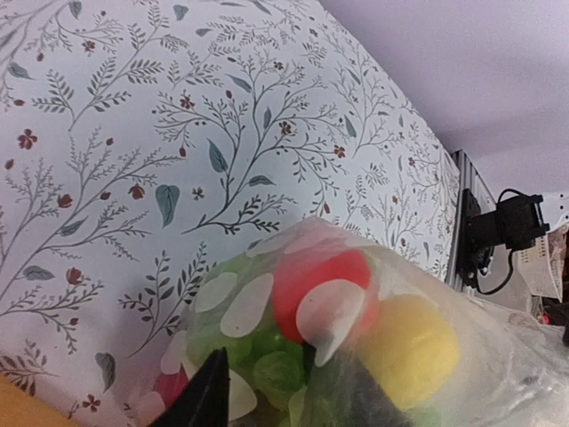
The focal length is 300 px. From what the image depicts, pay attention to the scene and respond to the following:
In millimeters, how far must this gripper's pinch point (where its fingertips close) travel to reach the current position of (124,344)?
139

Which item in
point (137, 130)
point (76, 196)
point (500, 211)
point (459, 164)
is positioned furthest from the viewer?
point (459, 164)

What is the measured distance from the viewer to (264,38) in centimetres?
33.7

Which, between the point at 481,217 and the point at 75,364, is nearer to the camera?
the point at 75,364

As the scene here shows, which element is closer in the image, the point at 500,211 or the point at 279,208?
the point at 279,208

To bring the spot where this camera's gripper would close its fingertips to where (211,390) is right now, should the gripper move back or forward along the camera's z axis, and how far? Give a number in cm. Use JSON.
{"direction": "back", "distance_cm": 2.5}

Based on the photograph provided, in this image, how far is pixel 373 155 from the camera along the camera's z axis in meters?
0.384

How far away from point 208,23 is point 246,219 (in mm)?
231

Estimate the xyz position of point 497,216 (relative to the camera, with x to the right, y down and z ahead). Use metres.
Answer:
(0.368, 0.012, 0.428)

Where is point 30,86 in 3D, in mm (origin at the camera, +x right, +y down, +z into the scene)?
(-205, -100, 175)

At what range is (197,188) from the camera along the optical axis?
0.782 feet

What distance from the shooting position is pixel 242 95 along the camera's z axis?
291 millimetres

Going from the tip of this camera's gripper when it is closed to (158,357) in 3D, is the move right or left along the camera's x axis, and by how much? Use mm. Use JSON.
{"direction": "left", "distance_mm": 86}

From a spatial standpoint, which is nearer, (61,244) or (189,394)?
(189,394)

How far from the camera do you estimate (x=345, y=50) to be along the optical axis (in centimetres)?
43.7

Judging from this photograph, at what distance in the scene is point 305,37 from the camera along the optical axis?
1.268 feet

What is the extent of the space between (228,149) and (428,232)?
0.312 m

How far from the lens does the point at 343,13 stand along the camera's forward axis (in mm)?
480

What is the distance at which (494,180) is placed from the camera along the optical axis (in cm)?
61.7

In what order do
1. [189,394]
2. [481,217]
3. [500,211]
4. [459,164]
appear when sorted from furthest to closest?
[459,164], [481,217], [500,211], [189,394]

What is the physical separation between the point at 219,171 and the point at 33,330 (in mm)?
192

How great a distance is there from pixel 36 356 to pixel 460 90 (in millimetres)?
711

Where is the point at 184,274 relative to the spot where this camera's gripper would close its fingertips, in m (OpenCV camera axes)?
(-0.072, -0.004, 0.119)

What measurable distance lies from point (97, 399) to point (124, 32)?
31.4 cm

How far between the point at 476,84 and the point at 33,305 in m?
0.703

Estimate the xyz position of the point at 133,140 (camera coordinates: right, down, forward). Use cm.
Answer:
(-11.8, -5.4, 21.8)

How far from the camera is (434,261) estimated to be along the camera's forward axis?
0.399 meters
